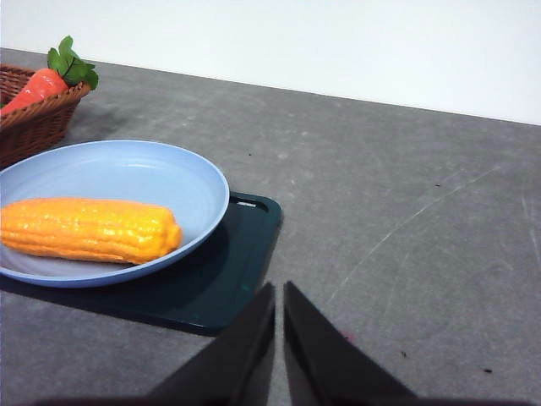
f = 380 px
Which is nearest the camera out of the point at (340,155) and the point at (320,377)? point at (320,377)
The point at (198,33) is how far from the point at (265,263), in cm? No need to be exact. 54
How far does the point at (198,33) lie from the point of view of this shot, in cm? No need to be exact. 69
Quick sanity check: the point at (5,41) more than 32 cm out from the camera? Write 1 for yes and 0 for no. 1
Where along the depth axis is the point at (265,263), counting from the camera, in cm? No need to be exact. 30
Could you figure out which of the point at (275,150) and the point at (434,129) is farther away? point at (434,129)
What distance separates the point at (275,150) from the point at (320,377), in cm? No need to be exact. 43
